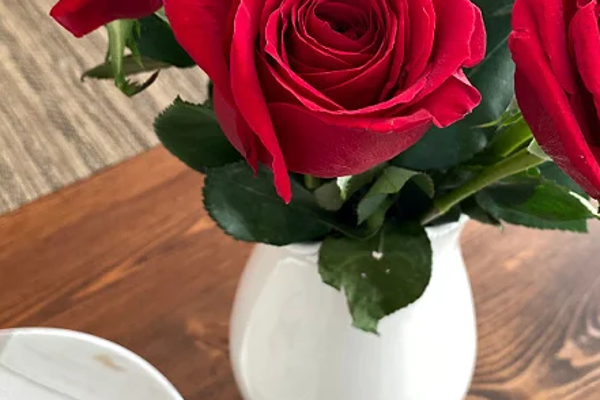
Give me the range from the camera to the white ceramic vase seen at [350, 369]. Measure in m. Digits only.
0.600

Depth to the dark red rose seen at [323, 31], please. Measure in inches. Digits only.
17.0

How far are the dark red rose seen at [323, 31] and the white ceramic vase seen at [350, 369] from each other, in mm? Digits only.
224

